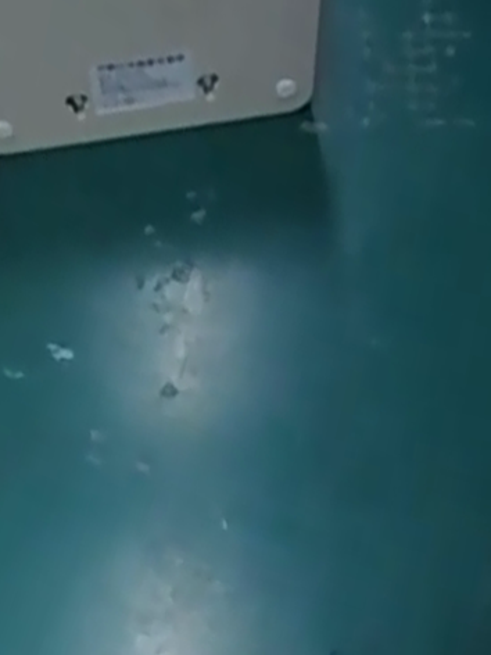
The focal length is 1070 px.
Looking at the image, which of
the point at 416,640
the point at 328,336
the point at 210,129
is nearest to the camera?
the point at 416,640

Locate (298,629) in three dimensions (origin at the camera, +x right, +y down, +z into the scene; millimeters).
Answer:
(18, 102, 353)

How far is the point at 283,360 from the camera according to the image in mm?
395

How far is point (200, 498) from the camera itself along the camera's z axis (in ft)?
1.213

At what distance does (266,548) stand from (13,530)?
3.53 inches

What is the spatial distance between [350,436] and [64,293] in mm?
121

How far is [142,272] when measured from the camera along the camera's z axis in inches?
16.48

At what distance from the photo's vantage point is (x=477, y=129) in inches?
17.73

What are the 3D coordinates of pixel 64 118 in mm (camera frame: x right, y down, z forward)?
(-72, -82, 434)

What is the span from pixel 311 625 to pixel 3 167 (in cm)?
22.1

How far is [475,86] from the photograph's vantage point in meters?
0.460

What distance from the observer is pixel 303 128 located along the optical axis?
0.450 meters

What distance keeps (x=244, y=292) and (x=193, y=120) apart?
82mm

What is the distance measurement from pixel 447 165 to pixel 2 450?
0.691 ft

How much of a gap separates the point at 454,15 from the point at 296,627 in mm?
276

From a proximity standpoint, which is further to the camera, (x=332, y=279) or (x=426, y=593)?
(x=332, y=279)

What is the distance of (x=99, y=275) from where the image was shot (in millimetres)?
414

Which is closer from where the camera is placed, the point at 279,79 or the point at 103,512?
the point at 103,512

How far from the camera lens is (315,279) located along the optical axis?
412mm

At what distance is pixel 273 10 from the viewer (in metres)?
0.403

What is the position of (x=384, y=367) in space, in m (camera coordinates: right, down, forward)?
(0.052, 0.015, 0.397)

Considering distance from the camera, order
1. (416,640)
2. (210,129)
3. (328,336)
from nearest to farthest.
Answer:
1. (416,640)
2. (328,336)
3. (210,129)
